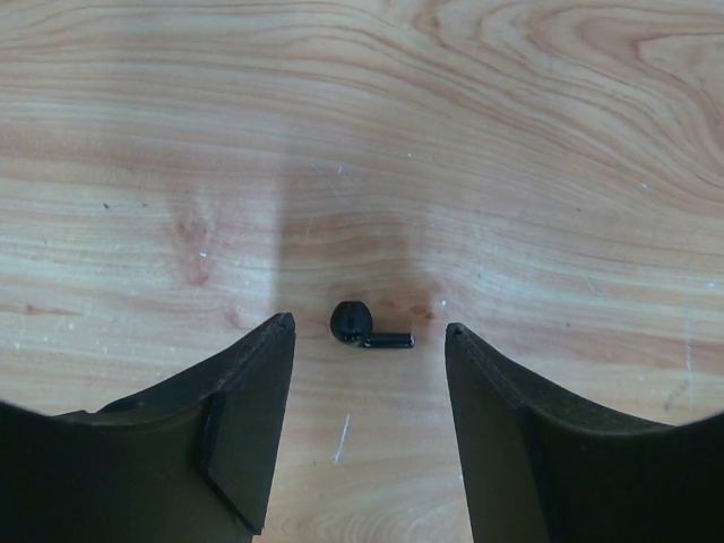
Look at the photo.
Along the camera's viewing axis, the black earbud near <363, 324> is 0.166 m out.
From where the picture was taken, the point at <66, 123> is about 0.153 m away.
Comparing the point at <55, 198> with the point at <412, 483>, the nearer to the camera is the point at <55, 198>.
The picture puts the point at <59, 259> at a depth of 0.163 m.
From where the picture was taken, the point at <62, 55> is about 0.148 m away.
The z-distance from the camera to the point at <147, 328> is 0.169 m.
